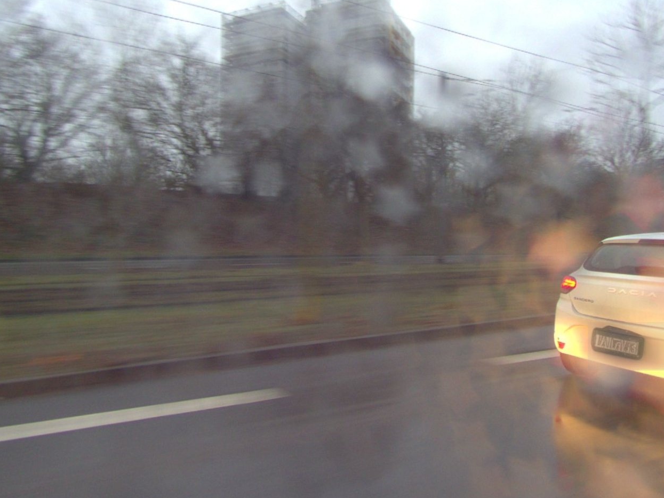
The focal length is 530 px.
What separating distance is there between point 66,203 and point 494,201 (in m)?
41.4

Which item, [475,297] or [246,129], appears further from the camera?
[246,129]

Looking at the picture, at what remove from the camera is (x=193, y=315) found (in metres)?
7.62

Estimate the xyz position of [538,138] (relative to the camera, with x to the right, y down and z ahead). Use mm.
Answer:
(10752, -5582, 28470)

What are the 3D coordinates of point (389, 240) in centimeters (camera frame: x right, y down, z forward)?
(398, -63, 3756)

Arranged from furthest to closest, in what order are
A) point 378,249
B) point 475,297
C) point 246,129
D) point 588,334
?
point 378,249 → point 246,129 → point 475,297 → point 588,334

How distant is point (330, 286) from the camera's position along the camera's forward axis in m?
11.6

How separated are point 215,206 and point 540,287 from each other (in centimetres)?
3033

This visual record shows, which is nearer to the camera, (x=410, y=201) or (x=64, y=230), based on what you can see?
(x=64, y=230)

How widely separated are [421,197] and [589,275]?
4694 centimetres

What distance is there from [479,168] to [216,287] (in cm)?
3651

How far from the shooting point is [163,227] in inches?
1120

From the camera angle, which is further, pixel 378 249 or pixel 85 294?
pixel 378 249

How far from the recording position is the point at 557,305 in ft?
15.8

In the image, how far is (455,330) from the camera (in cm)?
778

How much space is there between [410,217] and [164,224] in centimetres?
2214

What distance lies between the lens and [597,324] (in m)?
4.53

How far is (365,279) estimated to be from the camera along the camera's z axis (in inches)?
524

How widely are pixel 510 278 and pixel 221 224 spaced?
20395 mm

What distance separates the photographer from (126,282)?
11651 mm

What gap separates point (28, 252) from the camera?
21.0m

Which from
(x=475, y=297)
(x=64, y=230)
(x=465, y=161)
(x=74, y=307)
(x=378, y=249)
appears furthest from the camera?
(x=465, y=161)

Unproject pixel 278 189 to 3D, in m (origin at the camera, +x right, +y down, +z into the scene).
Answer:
(-4.01, -4.30, 38.84)
